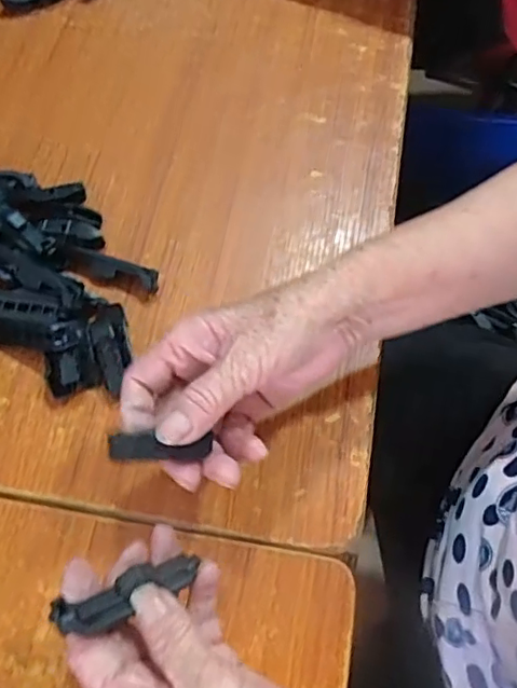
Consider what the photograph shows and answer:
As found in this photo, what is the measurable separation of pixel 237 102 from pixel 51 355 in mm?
261

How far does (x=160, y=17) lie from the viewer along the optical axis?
55.8 cm

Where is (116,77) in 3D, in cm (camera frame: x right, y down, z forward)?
(-12.1, -22.7, 52.3)

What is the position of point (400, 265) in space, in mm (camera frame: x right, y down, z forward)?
(76, -42, 332)

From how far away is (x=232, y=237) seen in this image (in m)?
0.454

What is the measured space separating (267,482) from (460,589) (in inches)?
5.80

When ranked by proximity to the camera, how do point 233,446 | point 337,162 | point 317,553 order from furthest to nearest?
point 337,162, point 317,553, point 233,446

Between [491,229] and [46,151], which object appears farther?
[46,151]

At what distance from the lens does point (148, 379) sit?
0.327 m

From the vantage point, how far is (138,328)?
1.440ft

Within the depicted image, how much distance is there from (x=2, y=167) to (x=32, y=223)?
0.073 m

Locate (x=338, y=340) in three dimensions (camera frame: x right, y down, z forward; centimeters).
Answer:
(4.3, -0.2, 33.7)

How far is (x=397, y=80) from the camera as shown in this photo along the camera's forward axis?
1.716 feet

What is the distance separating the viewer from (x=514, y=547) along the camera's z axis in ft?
1.160

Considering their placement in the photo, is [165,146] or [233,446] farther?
[165,146]

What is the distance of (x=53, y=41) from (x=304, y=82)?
224 mm

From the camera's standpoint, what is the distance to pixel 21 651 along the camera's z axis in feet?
1.179

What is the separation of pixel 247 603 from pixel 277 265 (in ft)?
0.721

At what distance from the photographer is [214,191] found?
47.5 cm

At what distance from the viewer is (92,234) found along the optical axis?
17.72 inches

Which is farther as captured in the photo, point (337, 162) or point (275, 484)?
point (337, 162)

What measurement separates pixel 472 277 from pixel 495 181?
5.9 centimetres

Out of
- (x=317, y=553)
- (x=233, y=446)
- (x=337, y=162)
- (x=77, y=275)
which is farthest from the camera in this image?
(x=337, y=162)
